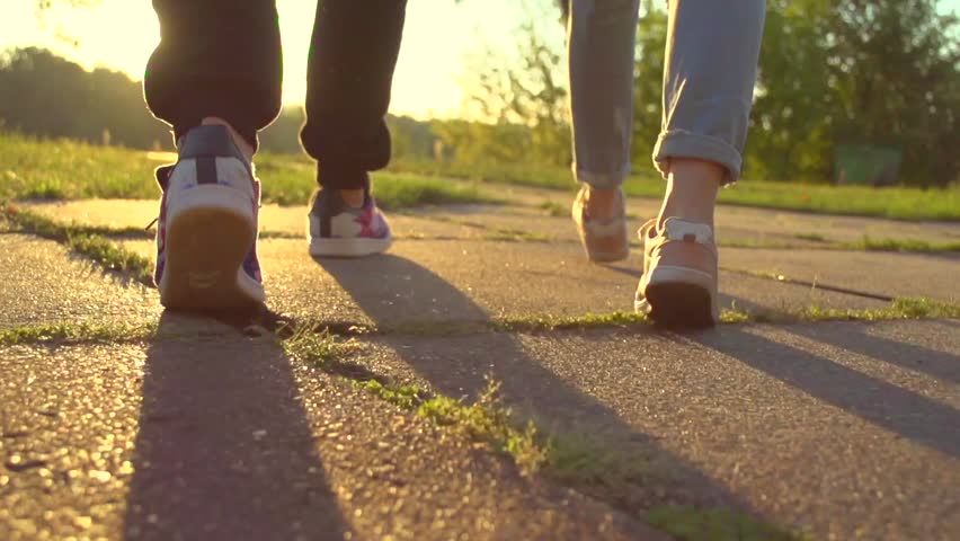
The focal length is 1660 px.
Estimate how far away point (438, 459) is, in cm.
153.3
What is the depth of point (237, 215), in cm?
195.2
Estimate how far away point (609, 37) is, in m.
2.63
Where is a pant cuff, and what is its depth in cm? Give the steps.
Pixel: (696, 151)
Opposite edges: (656, 144), (741, 160)
Apparent span = √((741 - 656)² + (160 - 144)²) = 86 px
Physical span ≈ 11.4 cm
Depth = focal length · physical span / apparent span = 1660 · 11.4 / 86 = 220.0 cm
